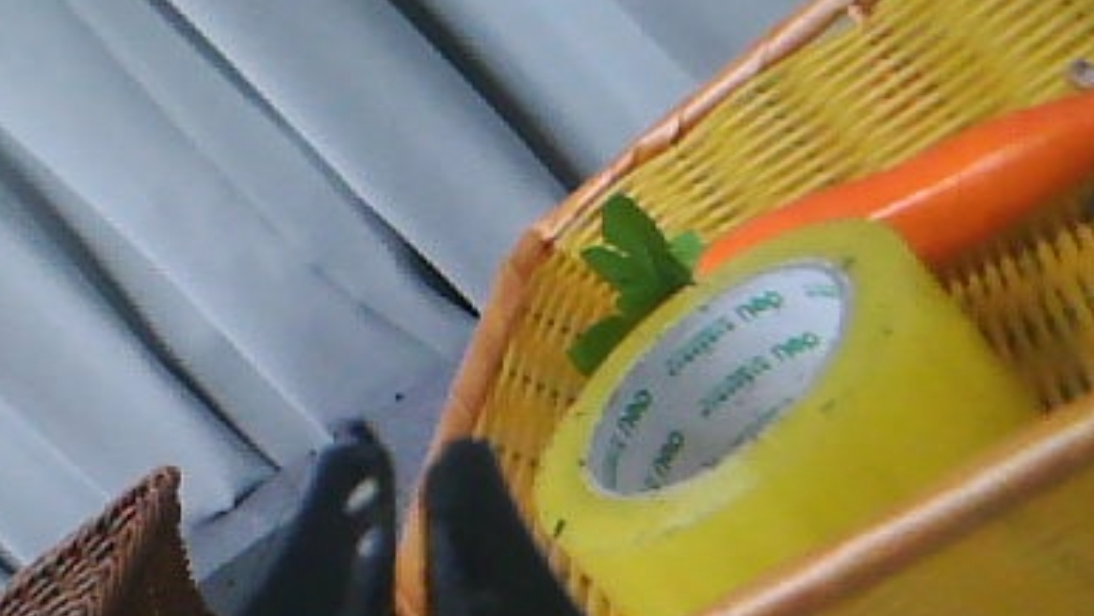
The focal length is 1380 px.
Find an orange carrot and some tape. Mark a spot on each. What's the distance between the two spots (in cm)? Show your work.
Orange carrot: pixel (999, 168), depth ~ 36.7 cm
Tape: pixel (835, 371), depth ~ 29.8 cm
Difference across the image ~ 7.8 cm
Depth difference = 36.7 - 29.8 = 6.9 cm
Total distance = sqrt(difference across the image**2 + depth difference**2) = sqrt(7.8**2 + 6.9**2) = 10.4 cm
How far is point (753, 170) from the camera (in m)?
0.482
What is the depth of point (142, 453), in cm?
77.8
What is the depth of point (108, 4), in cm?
66.0
